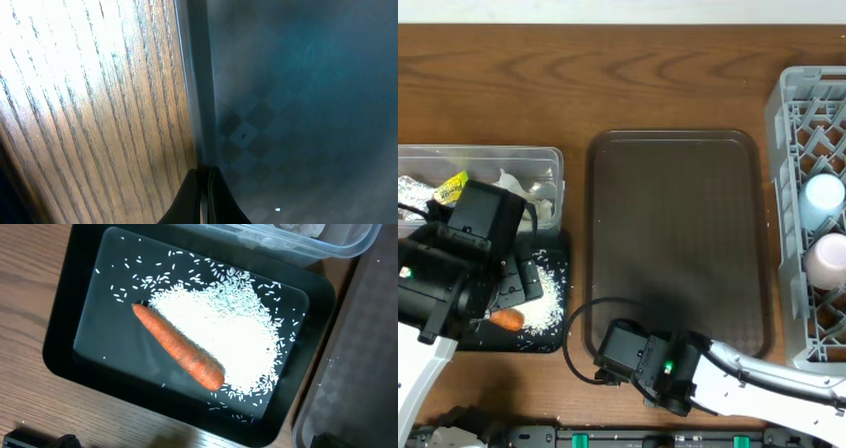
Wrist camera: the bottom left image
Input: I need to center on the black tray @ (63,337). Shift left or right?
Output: left
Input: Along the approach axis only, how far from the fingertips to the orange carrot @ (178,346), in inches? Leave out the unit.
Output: 7.1
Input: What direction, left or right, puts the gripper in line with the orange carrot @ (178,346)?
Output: left
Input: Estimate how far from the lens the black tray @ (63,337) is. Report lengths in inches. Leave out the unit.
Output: 11.3
